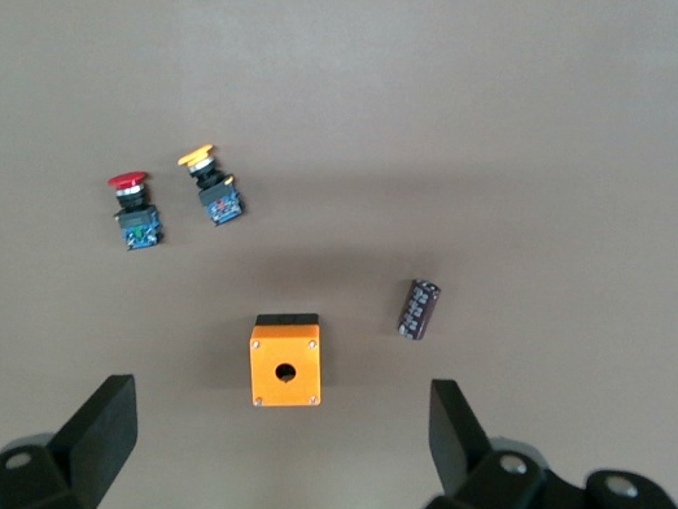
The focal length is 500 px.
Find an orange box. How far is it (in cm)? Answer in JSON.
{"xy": [284, 346], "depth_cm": 52.1}
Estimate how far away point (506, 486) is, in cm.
9.9
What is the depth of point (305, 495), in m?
0.627
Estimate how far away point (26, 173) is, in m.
0.542
